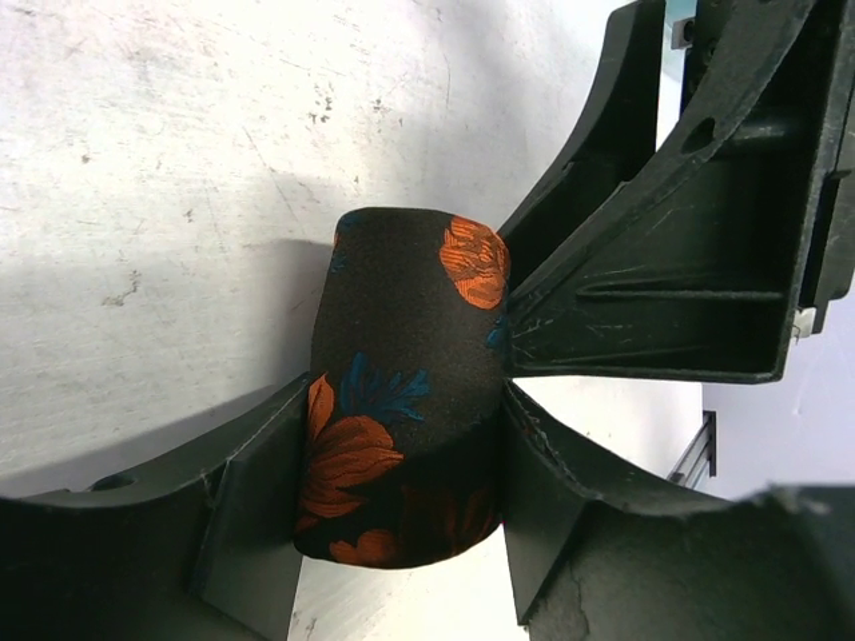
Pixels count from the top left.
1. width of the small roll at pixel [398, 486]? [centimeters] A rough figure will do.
It measures about 4cm.
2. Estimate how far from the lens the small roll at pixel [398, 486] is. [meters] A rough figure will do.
Roughly 0.11m.
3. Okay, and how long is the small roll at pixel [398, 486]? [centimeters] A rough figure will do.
It comes to about 7cm.
